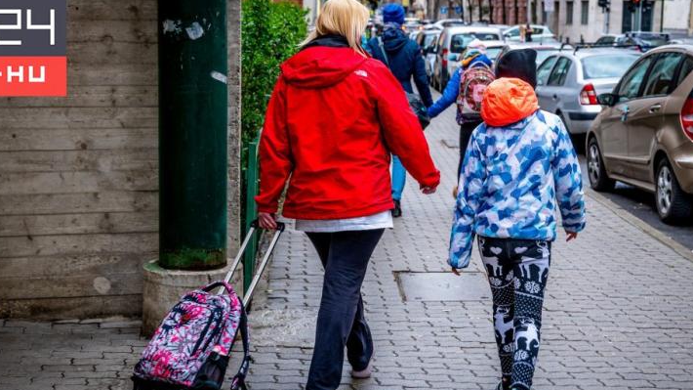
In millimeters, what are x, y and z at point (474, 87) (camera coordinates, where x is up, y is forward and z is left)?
(874, 10037, -1045)

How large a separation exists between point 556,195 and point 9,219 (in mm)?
3312

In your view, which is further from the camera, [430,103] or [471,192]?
[430,103]

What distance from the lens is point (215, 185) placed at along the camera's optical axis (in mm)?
6645

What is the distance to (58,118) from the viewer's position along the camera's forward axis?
23.5 ft

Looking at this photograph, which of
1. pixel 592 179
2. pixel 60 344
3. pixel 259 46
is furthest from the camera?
pixel 592 179

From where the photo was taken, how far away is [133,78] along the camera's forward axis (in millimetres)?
7168

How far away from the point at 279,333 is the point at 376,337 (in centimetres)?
55

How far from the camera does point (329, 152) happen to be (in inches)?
213

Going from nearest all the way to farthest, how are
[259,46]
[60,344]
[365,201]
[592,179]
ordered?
[365,201], [60,344], [259,46], [592,179]

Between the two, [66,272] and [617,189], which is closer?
[66,272]

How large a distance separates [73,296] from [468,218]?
282 cm

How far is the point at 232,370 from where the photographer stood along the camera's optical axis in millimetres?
6284

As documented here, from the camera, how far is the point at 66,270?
23.9ft

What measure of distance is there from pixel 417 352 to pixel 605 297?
1.98m

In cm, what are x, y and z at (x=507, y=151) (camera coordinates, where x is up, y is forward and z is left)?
(19, 547, -71)

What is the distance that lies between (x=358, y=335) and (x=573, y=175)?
1348 millimetres

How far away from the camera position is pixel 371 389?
604cm

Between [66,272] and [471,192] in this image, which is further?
[66,272]

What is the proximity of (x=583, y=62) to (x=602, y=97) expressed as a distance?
5.84 metres

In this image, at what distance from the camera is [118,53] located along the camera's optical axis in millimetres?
7150

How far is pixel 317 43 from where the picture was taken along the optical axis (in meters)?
5.54

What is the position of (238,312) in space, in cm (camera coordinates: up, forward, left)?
(-52, 551, 48)
